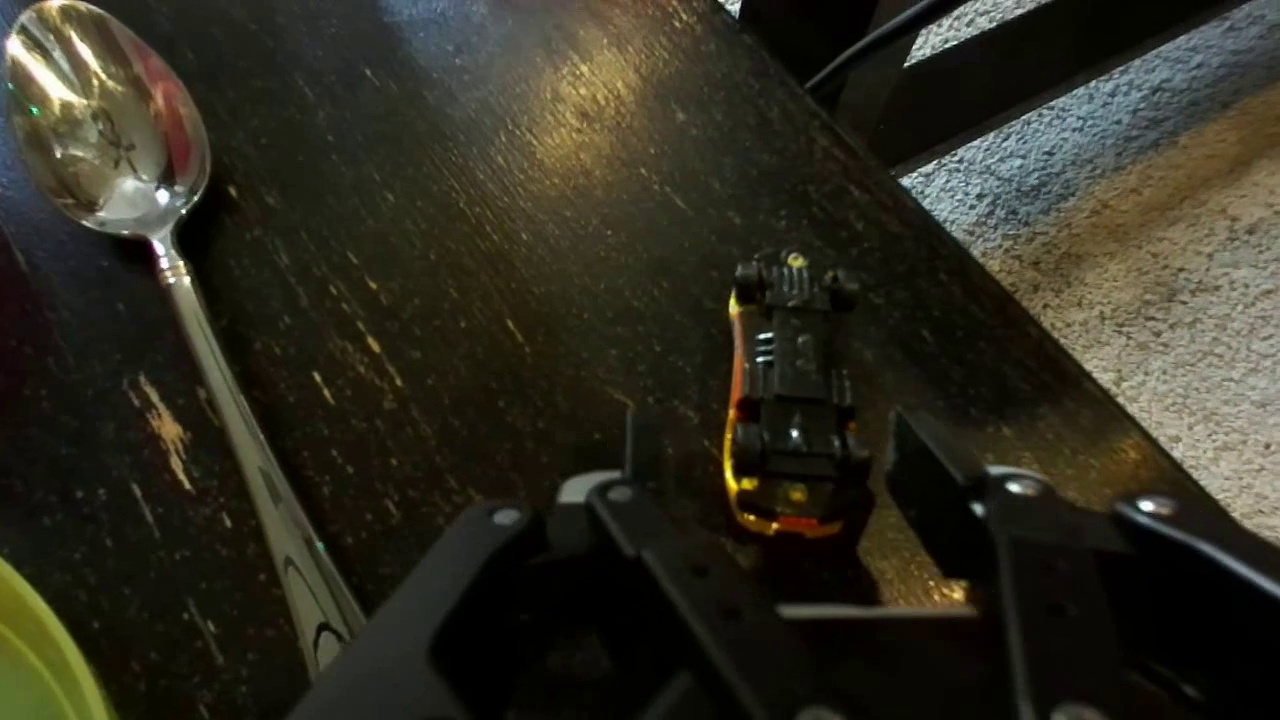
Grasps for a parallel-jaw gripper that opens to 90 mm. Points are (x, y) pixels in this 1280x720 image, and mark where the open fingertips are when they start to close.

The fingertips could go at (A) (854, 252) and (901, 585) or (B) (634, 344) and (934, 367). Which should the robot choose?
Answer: B

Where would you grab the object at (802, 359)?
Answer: [[679, 384], [872, 402]]

